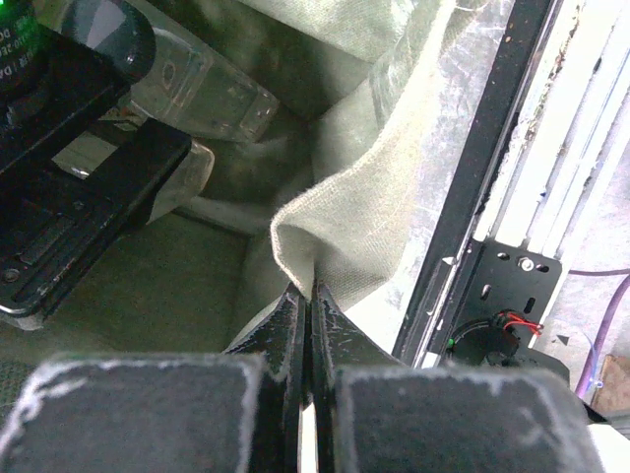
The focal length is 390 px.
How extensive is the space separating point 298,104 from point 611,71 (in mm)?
248

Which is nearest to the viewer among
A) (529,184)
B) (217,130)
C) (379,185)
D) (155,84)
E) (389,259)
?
(379,185)

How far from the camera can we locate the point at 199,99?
0.23 meters

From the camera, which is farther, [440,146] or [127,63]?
[440,146]

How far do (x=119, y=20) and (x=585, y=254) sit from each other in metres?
0.39

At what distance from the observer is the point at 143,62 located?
159 mm

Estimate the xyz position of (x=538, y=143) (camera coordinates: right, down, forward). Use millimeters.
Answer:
(187, -79, 317)

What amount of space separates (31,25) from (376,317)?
321 mm

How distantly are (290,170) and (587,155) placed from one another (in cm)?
24.6

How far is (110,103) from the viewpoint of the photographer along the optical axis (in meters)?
0.15

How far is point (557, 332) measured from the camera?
1.180ft

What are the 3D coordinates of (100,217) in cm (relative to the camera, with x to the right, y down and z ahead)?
(-7.5, -0.8, 13.4)

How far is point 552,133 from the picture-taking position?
0.32 metres

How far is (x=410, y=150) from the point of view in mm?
105

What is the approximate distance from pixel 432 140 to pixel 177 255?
0.23 meters

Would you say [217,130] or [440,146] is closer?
[217,130]

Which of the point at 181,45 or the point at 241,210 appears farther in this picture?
the point at 241,210

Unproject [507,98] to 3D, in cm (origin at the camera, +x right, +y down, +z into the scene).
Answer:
(16.2, -11.8, 32.0)

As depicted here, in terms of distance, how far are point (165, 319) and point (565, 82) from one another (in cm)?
34.9

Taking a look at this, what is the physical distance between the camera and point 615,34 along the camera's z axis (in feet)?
0.97

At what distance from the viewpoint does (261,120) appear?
0.30 m

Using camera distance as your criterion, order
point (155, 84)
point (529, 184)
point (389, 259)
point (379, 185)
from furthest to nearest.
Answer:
point (529, 184) → point (155, 84) → point (389, 259) → point (379, 185)

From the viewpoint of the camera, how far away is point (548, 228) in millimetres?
331
